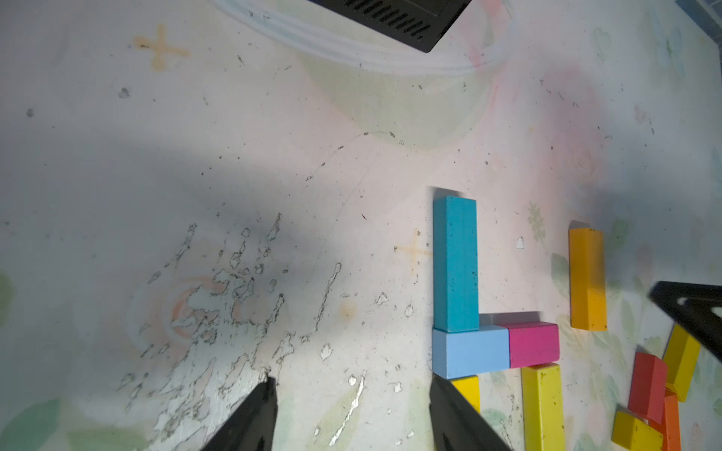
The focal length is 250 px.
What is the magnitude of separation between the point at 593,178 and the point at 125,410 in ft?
1.354

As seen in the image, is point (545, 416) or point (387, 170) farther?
point (545, 416)

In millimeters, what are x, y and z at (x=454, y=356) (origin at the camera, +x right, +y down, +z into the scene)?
(66, 75, 169)

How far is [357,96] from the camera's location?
0.569 feet

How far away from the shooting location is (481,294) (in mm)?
201

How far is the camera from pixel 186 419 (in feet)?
0.415

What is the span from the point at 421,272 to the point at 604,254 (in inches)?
9.15

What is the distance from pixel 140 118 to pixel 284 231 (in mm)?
88

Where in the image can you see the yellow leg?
[467, 389]

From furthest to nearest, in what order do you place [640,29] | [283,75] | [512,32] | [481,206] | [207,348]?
1. [640,29]
2. [512,32]
3. [481,206]
4. [283,75]
5. [207,348]

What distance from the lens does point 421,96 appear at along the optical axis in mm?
193

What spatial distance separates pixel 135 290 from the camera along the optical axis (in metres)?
0.123

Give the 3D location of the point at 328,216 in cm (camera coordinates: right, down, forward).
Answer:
(-1.7, -1.1, 16.0)

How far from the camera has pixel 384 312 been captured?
0.555 ft

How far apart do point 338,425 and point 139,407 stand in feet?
0.338

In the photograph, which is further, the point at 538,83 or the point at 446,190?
the point at 538,83

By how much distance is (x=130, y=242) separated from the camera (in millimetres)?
124

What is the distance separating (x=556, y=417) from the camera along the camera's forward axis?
0.667 ft
